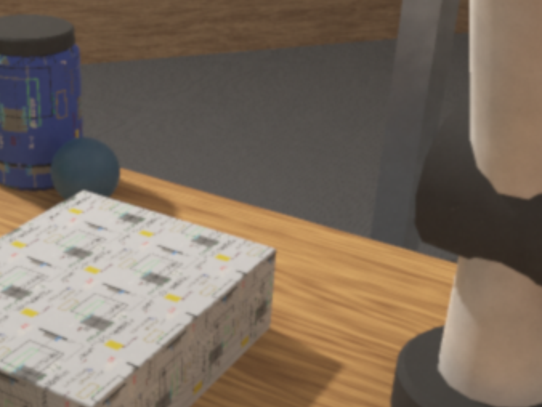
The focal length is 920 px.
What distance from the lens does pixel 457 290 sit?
19.58 inches

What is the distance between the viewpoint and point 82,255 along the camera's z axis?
1.852ft

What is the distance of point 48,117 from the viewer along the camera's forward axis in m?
0.754

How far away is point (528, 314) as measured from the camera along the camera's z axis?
0.472 metres

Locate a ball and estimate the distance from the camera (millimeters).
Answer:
(85, 169), 729 millimeters

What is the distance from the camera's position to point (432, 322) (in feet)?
2.083

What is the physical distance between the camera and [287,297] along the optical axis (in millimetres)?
653
